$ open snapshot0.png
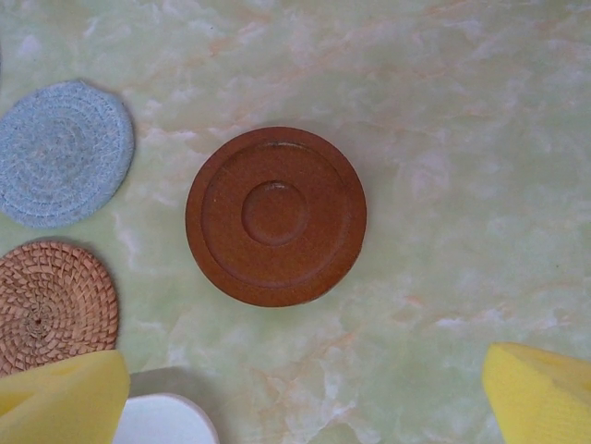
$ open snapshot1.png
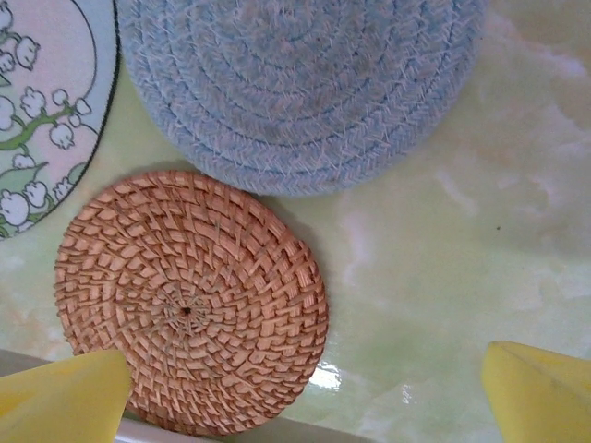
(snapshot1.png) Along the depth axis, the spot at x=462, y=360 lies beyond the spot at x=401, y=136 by 2.2 cm.
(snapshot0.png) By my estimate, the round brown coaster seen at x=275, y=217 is 21.9 cm from the camera.
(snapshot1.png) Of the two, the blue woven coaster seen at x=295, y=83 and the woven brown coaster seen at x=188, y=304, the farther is the woven brown coaster.
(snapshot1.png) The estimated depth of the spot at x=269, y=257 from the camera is 12.4 cm.
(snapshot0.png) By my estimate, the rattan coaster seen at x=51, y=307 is 22.6 cm from the camera.
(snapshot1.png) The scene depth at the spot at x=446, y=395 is 13.4 cm.
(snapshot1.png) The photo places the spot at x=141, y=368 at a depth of 14.2 cm.
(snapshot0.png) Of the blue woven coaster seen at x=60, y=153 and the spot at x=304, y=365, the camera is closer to the spot at x=304, y=365.
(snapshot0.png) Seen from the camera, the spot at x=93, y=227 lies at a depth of 23.6 cm.
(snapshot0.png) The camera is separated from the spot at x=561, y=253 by 20.2 cm.
